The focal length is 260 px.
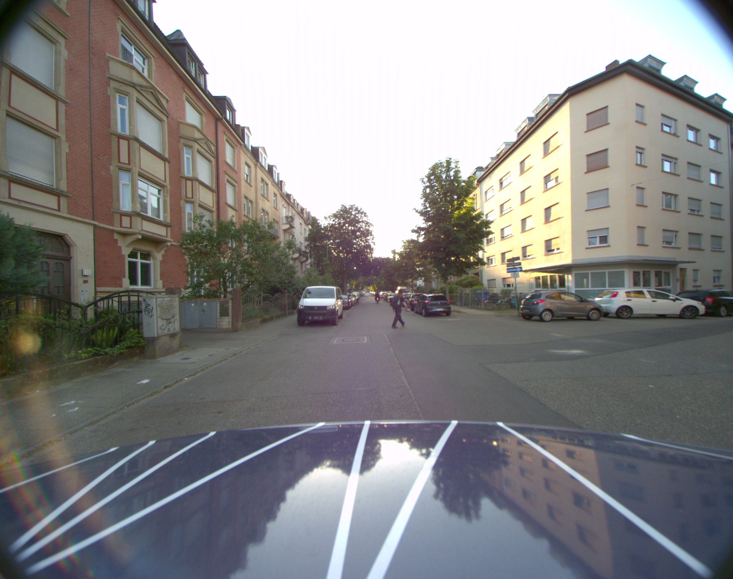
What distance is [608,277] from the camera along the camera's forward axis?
18.2 metres

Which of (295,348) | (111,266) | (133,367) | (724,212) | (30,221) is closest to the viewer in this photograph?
(133,367)

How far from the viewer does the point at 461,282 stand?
33.1 meters

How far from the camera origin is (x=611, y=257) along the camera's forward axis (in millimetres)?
18026

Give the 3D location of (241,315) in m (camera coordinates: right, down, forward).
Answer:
(-5.56, 1.01, 11.28)

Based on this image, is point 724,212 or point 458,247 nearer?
point 458,247

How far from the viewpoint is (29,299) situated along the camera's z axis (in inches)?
159

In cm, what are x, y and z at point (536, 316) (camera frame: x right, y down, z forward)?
(805, 114, 1230)

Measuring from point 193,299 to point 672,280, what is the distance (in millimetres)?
31771

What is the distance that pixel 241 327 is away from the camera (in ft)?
35.4

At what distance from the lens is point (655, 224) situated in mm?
18653

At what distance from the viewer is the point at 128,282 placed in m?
12.3

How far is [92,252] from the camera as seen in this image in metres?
10.6

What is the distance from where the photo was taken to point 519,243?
26339 millimetres

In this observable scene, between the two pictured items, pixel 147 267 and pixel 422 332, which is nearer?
pixel 422 332

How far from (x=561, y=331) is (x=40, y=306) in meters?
14.3

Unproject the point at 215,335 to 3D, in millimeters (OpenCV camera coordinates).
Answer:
(-6088, 1709, 10310)

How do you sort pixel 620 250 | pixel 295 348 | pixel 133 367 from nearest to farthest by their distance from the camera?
pixel 133 367 → pixel 295 348 → pixel 620 250

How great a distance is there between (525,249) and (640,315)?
14.1 m

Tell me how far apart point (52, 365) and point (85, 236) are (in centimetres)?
880

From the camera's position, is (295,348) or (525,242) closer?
(295,348)

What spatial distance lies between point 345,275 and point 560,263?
28662mm

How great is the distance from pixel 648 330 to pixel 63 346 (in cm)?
1733
